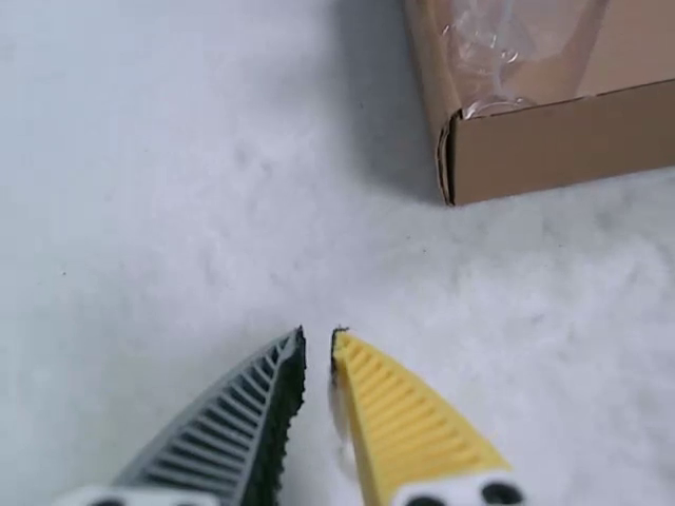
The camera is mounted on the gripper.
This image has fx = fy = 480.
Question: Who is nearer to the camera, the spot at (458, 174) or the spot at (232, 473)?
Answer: spot at (232, 473)

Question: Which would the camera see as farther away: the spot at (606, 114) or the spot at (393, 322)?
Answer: spot at (393, 322)

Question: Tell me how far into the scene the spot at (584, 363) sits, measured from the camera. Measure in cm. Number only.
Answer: 14.5

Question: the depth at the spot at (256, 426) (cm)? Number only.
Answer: 9.7

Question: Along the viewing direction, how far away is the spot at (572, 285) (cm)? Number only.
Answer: 15.5

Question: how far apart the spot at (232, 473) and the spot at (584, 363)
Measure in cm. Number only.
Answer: 11.2

